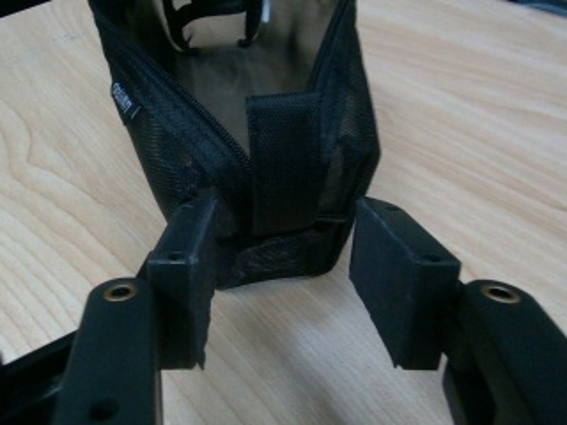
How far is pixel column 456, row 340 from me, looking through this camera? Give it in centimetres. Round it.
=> 7
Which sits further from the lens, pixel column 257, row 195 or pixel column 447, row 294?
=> pixel column 257, row 195
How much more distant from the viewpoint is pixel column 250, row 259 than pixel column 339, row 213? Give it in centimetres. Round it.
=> 2
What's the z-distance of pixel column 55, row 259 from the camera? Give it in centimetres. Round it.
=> 16
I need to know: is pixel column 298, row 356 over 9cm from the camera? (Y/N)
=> Y
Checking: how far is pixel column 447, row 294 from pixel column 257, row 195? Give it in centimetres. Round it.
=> 6
